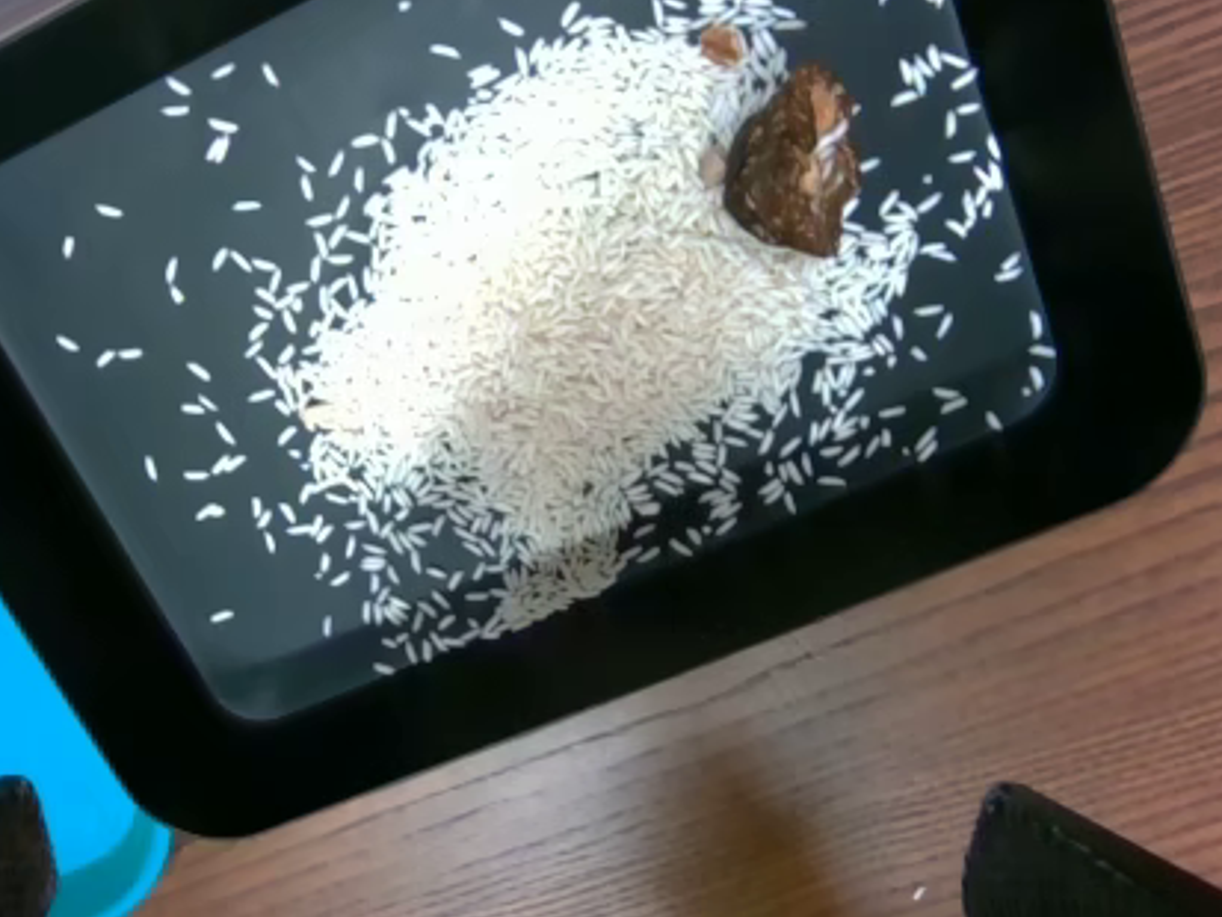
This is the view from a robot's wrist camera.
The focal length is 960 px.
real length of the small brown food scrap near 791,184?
0.040 meters.
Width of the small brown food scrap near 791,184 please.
0.028 meters.
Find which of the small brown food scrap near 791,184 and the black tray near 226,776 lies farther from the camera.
The black tray.
